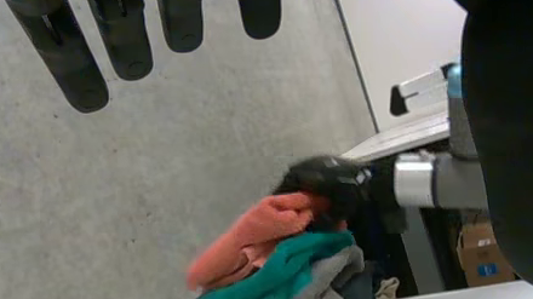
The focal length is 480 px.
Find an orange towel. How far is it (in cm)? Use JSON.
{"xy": [278, 217], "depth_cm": 56.9}
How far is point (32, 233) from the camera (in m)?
0.73
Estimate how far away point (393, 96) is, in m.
2.02
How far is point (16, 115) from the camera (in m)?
0.75
